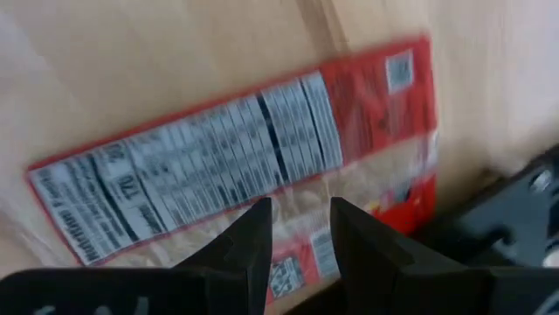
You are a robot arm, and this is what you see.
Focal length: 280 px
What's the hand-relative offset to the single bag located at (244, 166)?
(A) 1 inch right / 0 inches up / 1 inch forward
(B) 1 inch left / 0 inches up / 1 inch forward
B
